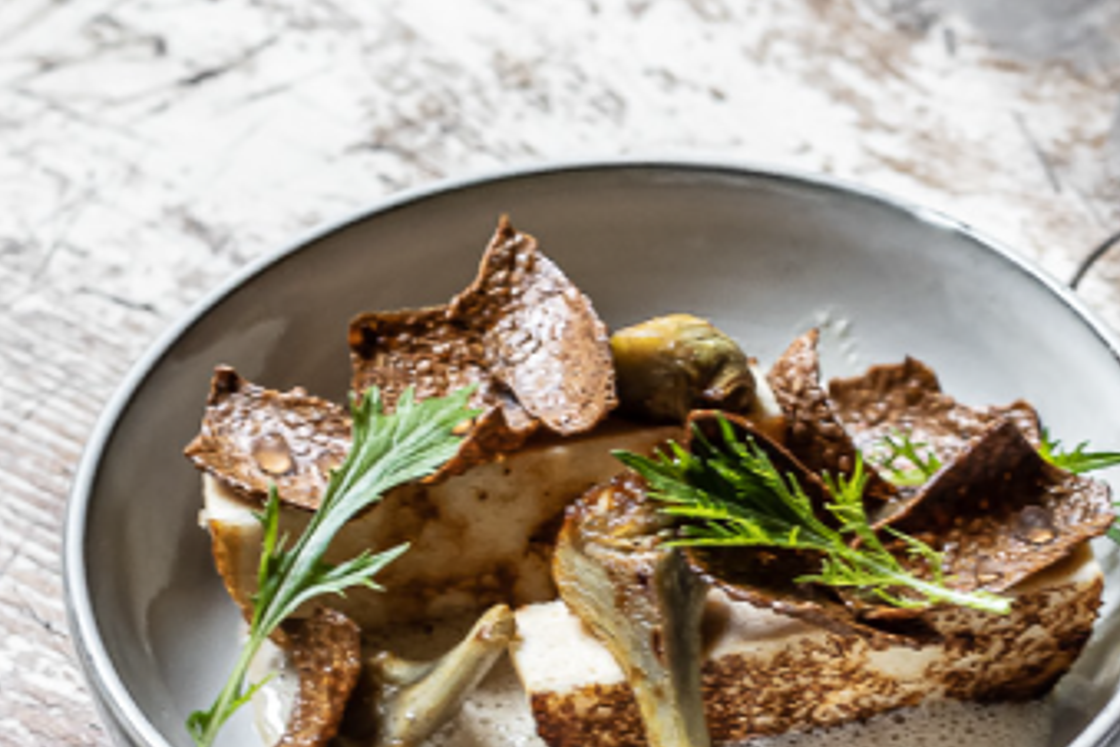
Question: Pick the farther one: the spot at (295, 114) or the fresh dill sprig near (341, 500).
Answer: the spot at (295, 114)

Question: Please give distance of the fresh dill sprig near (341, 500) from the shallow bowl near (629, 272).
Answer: 12.2 cm

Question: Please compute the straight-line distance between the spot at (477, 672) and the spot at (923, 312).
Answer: 12.8 cm

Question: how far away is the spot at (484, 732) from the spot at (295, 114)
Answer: 22.1 cm

